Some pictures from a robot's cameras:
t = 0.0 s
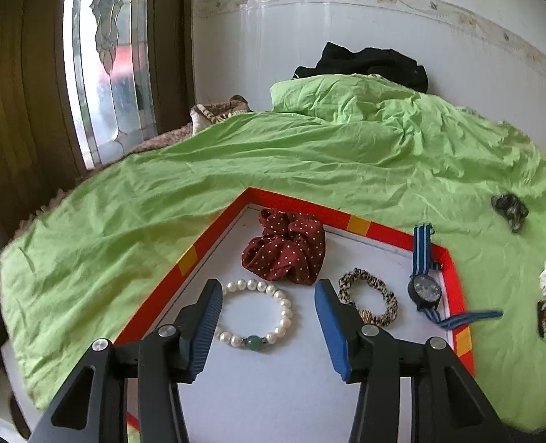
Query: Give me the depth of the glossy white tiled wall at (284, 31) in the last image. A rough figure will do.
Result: 70 cm, roughly.
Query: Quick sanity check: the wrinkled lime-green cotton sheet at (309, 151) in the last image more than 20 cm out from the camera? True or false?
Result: true
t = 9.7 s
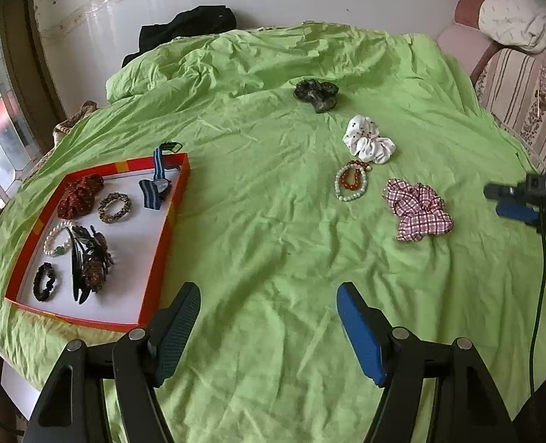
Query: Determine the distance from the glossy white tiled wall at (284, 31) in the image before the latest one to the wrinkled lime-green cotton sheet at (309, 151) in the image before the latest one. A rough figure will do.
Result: Just about 66 cm.
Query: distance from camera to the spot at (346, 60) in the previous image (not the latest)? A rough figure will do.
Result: Roughly 55 cm.
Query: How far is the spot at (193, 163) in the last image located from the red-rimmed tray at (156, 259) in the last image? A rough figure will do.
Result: roughly 20 cm
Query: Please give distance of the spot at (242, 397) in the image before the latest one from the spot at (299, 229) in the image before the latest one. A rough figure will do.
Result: My estimate is 15 cm.
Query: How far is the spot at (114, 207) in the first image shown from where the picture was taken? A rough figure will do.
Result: About 27 cm.
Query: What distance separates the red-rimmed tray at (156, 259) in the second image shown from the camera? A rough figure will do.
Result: That's 21 cm.
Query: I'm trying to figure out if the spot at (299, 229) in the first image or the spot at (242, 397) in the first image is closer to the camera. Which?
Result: The spot at (242, 397) in the first image, it seems.
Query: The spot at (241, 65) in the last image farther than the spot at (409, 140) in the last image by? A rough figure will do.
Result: Roughly 12 cm farther from the camera.
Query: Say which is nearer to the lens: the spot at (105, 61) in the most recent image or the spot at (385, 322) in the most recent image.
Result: Should be the spot at (385, 322) in the most recent image.
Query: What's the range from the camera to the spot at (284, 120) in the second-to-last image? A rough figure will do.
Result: The depth is 51 cm.
